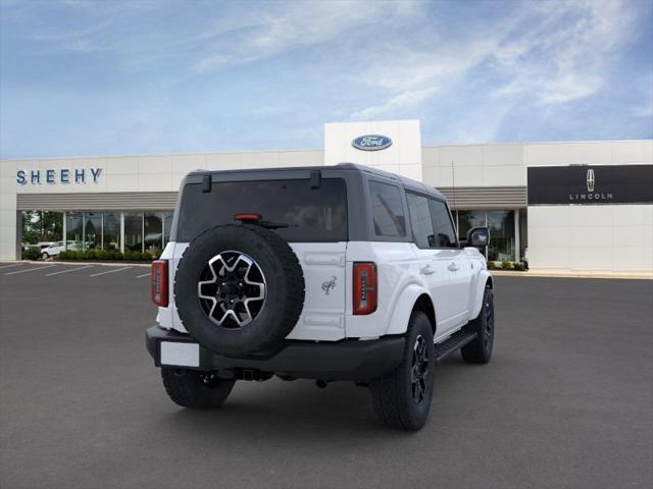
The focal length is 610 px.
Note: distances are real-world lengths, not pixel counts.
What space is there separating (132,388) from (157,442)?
1778 millimetres

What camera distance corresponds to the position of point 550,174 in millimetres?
28406

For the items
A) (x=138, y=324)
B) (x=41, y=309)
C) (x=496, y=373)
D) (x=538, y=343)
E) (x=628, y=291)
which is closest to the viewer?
(x=496, y=373)

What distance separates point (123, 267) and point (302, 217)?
2573cm

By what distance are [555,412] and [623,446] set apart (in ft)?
2.90

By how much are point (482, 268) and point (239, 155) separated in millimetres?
26126

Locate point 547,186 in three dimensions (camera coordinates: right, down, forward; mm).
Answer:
(10300, -2688, 28328)

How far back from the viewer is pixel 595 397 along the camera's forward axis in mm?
5625

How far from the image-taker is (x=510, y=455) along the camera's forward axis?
4.04 metres

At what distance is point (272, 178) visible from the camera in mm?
4516

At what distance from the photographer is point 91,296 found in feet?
51.1

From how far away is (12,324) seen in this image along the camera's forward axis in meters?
10.6

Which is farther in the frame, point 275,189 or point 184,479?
point 275,189

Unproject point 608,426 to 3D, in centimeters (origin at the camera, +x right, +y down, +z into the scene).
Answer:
(220, 142, 473)

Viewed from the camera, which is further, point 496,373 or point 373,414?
point 496,373

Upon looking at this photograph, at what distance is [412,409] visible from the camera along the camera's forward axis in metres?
4.45

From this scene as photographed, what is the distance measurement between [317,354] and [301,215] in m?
1.01

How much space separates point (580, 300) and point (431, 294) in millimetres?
11685

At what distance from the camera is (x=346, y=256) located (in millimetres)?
4117

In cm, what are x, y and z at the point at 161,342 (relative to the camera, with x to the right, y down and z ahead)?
(-121, 72, 445)

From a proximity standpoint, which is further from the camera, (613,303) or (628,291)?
(628,291)

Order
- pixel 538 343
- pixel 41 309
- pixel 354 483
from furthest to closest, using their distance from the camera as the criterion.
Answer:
pixel 41 309 → pixel 538 343 → pixel 354 483

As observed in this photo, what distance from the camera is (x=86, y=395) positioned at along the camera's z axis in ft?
18.7
